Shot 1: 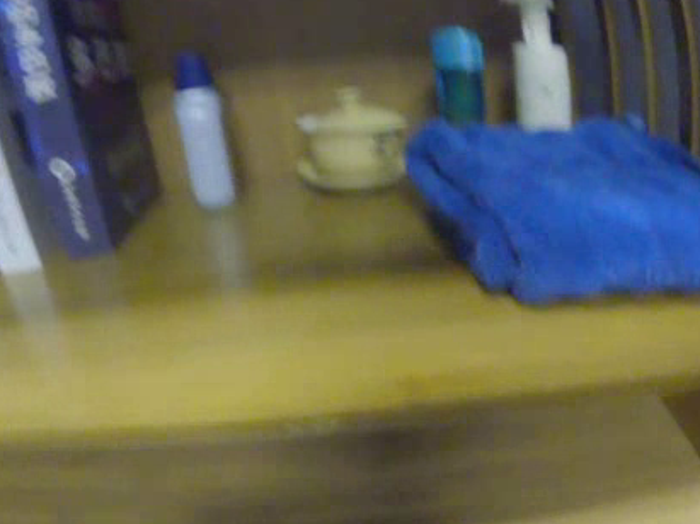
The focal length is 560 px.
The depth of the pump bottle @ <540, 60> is 0.385 meters.
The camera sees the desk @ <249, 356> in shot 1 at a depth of 0.208 meters.
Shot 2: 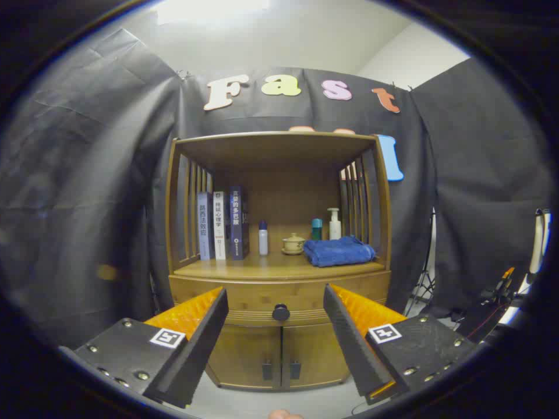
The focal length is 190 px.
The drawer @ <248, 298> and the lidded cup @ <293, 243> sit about 0.298 meters from each other.
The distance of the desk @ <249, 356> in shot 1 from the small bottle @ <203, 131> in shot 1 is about 0.224 meters.
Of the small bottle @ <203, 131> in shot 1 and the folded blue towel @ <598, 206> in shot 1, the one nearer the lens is the folded blue towel.
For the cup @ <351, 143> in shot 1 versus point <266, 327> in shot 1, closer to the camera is point <266, 327> in shot 1.
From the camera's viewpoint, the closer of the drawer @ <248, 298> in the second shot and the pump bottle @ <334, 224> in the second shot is the drawer.
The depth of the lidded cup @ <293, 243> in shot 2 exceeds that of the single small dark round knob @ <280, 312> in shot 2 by 0.279 meters.
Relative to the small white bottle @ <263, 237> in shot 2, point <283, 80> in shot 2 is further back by 0.322 meters.
